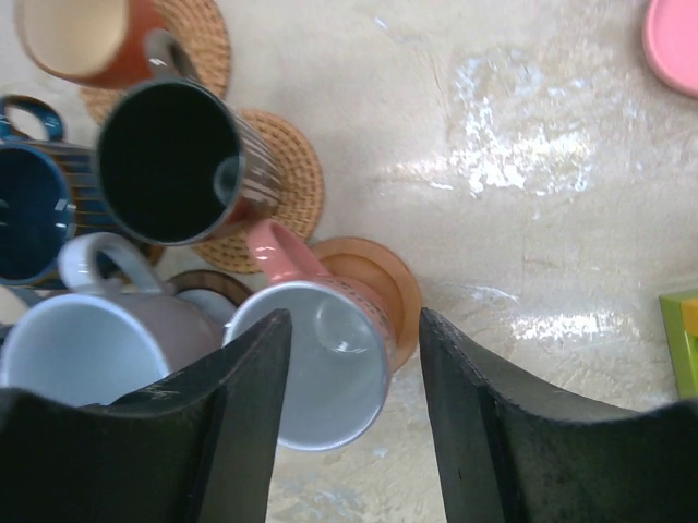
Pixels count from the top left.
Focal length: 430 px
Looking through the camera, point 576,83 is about 22.4 centimetres away.
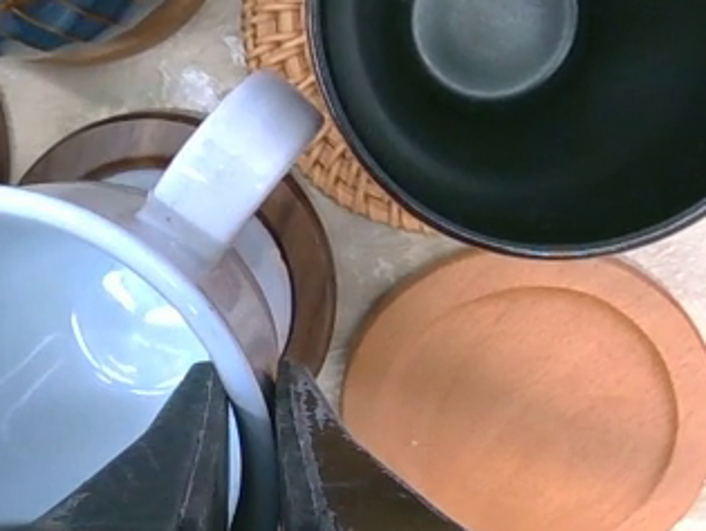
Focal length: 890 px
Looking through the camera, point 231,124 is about 12.4 centimetres away.
